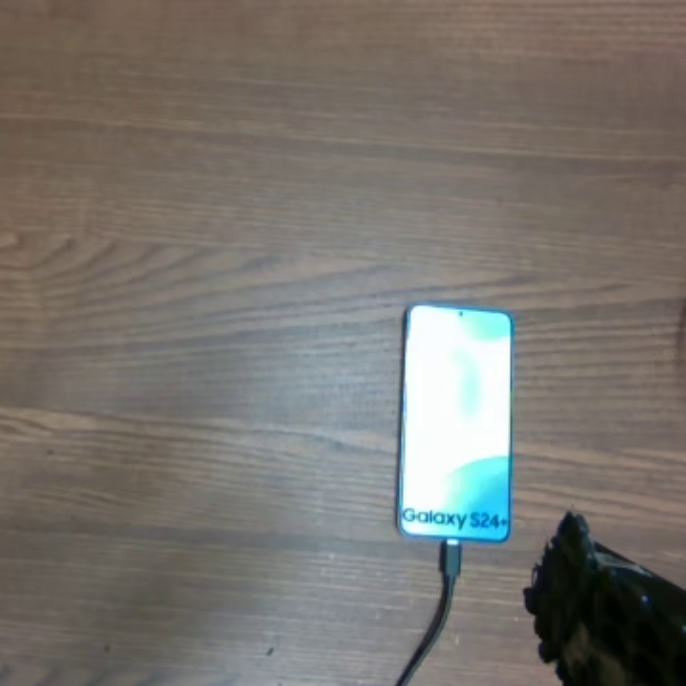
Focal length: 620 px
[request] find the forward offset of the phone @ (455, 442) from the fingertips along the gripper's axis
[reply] 27.8 centimetres.
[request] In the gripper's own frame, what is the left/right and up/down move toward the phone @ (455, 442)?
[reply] 13.5 centimetres right, 17.2 centimetres down.
